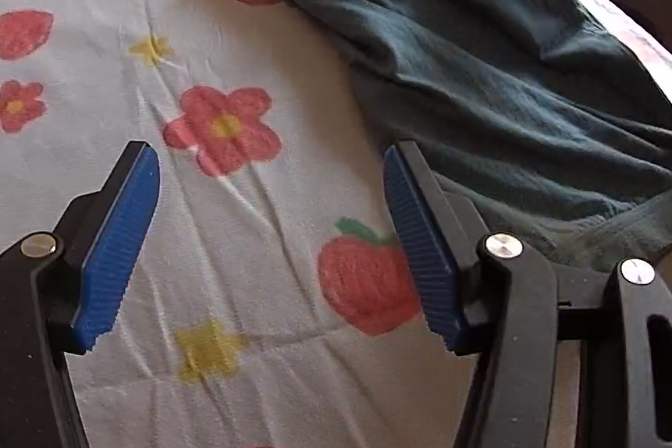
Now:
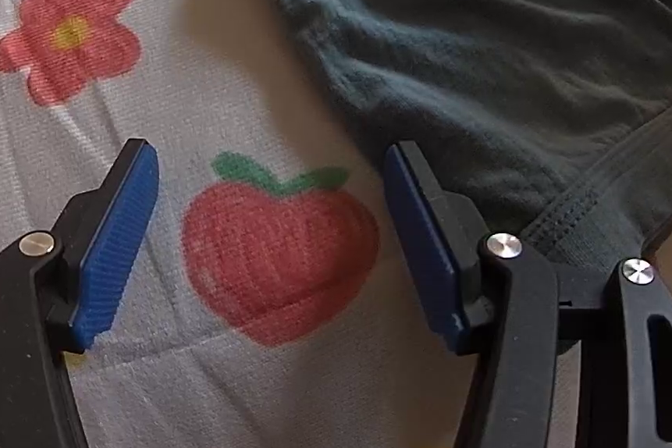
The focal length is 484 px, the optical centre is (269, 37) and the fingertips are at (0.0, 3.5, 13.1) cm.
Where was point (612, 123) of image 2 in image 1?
[591, 214]
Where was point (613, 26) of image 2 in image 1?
[598, 152]
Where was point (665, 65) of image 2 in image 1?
[635, 179]
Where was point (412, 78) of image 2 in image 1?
[459, 182]
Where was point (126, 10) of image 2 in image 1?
[267, 114]
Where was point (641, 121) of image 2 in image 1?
[612, 214]
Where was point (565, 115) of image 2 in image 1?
[558, 207]
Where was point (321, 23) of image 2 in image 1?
[399, 137]
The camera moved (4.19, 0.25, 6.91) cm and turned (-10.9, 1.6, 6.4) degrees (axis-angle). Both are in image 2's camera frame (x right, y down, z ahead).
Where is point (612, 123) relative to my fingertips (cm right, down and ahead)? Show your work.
In image 1: (591, 214)
Lens distortion: too large to triangulate
Depth by eye ~ 11.8 cm
Right of the camera ~ 10.4 cm
Down from the camera ~ 2.6 cm
From the fingertips = (right, down, depth) - fingertips = (10.4, 2.6, 11.8) - (0.0, 3.5, 13.1) = (10.4, -0.9, -1.3) cm
Would the fingertips close on that exact spot? no
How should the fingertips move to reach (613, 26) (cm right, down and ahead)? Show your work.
In image 1: (598, 152)
Lens distortion: too large to triangulate
Depth by eye ~ 14.1 cm
Right of the camera ~ 12.3 cm
Down from the camera ~ -0.4 cm
From the fingertips = (right, down, depth) - fingertips = (12.3, -0.4, 14.1) - (0.0, 3.5, 13.1) = (12.3, -3.9, 1.0) cm
Would the fingertips close on that exact spot? no
